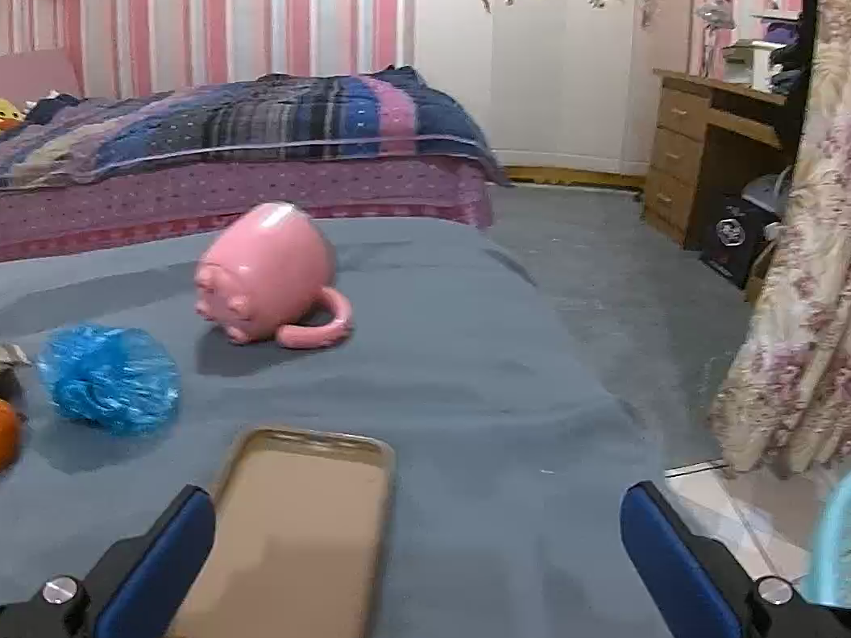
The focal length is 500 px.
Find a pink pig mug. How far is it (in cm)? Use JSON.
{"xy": [269, 276], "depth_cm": 28.3}
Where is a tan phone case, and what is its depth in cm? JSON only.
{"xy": [285, 586], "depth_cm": 16.6}
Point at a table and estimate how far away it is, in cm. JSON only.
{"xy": [479, 393], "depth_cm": 26.0}
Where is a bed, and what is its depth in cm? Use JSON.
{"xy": [184, 159], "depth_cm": 104.2}
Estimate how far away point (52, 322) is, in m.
0.311
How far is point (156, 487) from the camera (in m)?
0.201
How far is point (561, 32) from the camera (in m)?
2.114
